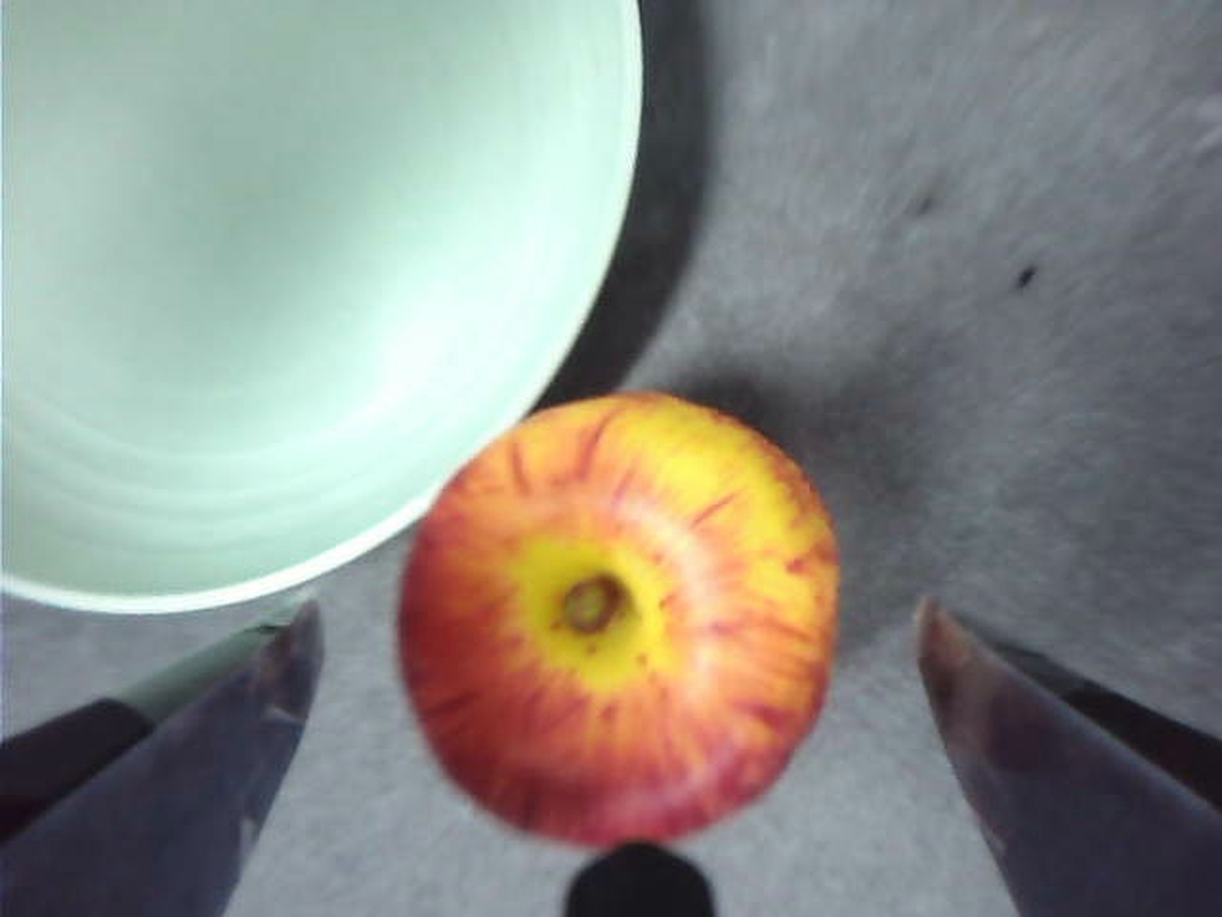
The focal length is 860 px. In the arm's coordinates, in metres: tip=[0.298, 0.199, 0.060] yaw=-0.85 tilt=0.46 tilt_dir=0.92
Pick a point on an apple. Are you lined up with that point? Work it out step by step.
Apple: at (615, 616)
Spot straight below the gripper: (625, 621)
Error right in the image ≈ 0.000 m
Error up in the image ≈ 0.001 m
Image right, in the arm's axes = (cos(yaw), sin(yaw)) = (cos(-0.85), sin(-0.85)) = (0.660, -0.751)
Image up, in the arm's axes = (-sin(yaw), cos(yaw)) = (0.751, 0.660)
Move = error right · image right + error up · image up = 0.000 · (0.660, -0.751) + 0.001 · (0.751, 0.660) = (0.001, 0.001) m
New position = tip + move = (0.298, 0.199) + (0.001, 0.001) = (0.299, 0.200) m
Distance to move = √(0.001² + 0.001²) = 0.001 m
Lined up (within 0.02 m)? 0.001 < 0.02, so yes
